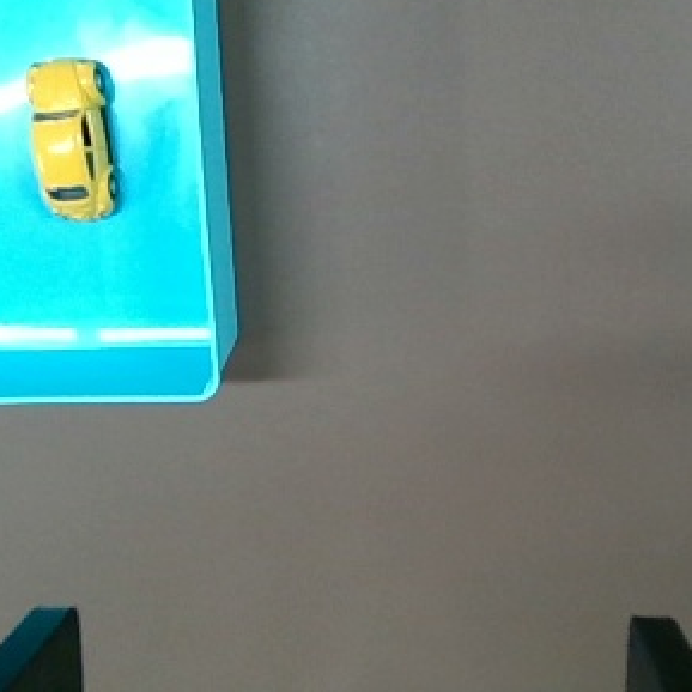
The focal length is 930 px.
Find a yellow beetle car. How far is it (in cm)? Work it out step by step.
Location: (68, 94)
Edge pixels: (63, 61), (80, 219)
Apparent size = sqrt((80 - 63)^2 + (219 - 61)^2) = 159 px
Physical size: about 10.1 cm
Distance from the camera = focal length * physical size / apparent size = 930 * 10.1 / 159 = 59.1 cm
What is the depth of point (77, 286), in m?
0.647
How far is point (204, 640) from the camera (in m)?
0.699
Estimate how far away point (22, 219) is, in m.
0.638
